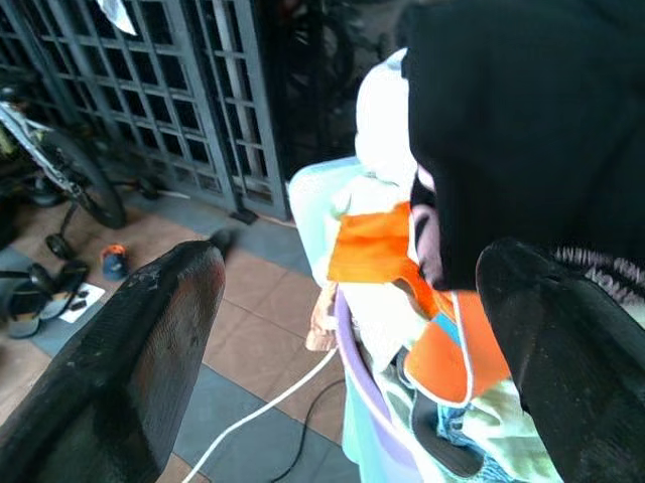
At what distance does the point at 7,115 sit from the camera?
118.0 cm

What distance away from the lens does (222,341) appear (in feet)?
3.35

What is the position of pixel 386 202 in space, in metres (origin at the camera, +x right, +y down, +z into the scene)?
(0.045, -0.029, 0.303)

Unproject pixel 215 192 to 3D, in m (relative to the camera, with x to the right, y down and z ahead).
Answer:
(-0.359, -0.160, 1.308)

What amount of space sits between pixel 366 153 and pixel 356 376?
173mm

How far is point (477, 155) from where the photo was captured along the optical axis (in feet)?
0.57

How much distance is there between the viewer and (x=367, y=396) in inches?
12.04

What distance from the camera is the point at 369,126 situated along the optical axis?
0.974 feet

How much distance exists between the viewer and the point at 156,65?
1.11m

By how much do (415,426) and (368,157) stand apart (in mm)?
189

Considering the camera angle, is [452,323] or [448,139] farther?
[452,323]

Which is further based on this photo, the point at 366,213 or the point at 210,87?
the point at 210,87

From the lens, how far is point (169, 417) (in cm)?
7.4

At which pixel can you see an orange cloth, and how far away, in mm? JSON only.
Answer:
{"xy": [379, 248], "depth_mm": 297}

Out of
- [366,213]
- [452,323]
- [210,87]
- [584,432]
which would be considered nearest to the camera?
[584,432]

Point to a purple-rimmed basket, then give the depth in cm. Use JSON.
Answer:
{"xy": [362, 352], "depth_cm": 32.7}

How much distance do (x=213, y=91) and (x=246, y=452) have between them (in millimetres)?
904

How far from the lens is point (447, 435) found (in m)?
0.24
